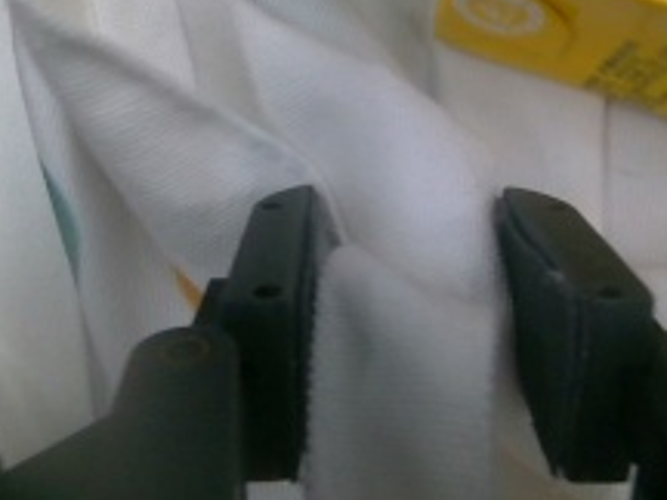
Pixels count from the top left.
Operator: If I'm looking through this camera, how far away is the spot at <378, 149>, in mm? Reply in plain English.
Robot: The distance between the lens and the spot at <378, 149> is 95 mm.
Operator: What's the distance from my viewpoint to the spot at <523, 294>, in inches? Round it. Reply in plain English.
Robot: The range from the camera to the spot at <523, 294> is 3 in.
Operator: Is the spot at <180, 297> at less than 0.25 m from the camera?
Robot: Yes.
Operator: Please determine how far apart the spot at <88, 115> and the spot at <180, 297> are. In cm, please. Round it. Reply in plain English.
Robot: The real-world distance between the spot at <88, 115> and the spot at <180, 297> is approximately 3 cm.
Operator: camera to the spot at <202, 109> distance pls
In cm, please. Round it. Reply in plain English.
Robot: Along the camera's viewing axis, the spot at <202, 109> is 10 cm out.
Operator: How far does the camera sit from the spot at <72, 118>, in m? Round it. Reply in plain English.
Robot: Along the camera's viewing axis, the spot at <72, 118> is 0.10 m out.
